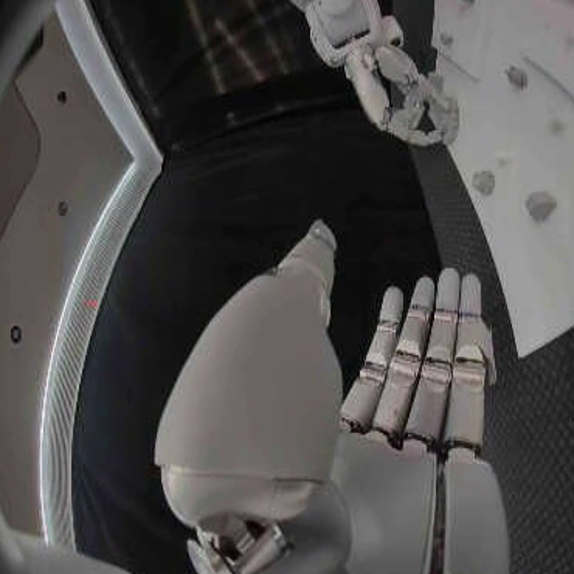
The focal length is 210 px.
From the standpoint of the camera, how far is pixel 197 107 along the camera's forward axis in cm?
149.0

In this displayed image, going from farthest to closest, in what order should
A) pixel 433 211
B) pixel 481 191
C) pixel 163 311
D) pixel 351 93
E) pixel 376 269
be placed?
pixel 351 93
pixel 163 311
pixel 376 269
pixel 433 211
pixel 481 191

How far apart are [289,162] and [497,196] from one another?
1150 mm

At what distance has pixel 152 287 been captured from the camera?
3.411 feet

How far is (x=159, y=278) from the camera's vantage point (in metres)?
1.054

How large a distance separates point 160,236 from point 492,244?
1506 mm

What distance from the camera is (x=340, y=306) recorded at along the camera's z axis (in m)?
0.705

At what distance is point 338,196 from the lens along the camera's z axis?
0.934 metres

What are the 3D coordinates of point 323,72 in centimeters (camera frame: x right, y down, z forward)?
(20.2, -123.2, 121.4)

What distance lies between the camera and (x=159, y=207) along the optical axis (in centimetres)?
142.2

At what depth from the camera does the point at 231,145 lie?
4.902ft

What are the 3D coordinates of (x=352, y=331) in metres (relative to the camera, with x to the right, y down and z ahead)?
(0.214, 0.115, 0.658)

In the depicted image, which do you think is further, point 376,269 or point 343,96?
point 343,96

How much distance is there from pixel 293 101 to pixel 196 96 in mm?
800

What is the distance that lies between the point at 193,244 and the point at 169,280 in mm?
191

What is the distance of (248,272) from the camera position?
0.877 m

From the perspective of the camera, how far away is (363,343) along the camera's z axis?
2.058 ft

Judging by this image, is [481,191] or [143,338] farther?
[143,338]

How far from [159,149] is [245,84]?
89.7cm

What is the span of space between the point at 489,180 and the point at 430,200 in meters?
0.268

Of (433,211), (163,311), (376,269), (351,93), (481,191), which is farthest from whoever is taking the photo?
(351,93)

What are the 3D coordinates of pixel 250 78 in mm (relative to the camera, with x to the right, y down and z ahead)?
(-320, -1246, 1314)

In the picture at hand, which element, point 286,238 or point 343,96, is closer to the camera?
point 286,238
